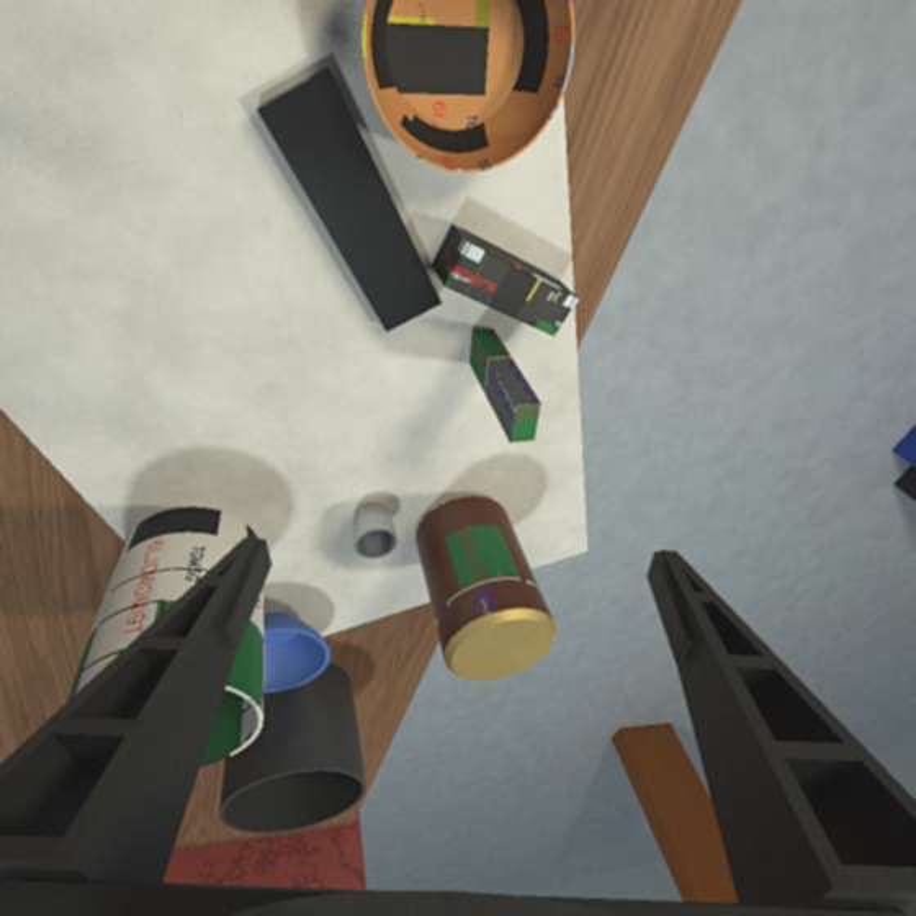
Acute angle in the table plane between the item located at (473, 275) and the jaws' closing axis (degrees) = 28
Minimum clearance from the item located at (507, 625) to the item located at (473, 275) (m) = 0.141
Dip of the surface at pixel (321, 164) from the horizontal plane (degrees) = 0
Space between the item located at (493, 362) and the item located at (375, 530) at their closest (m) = 0.121
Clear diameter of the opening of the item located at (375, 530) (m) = 0.026
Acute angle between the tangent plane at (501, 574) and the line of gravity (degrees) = 0
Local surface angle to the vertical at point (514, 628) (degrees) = 90
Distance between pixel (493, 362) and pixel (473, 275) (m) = 0.047
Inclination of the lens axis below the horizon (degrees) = 49
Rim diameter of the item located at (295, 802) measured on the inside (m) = 0.107
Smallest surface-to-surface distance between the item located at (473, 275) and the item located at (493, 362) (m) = 0.018
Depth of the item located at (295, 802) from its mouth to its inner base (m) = 0.089
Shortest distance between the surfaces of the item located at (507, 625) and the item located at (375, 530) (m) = 0.021
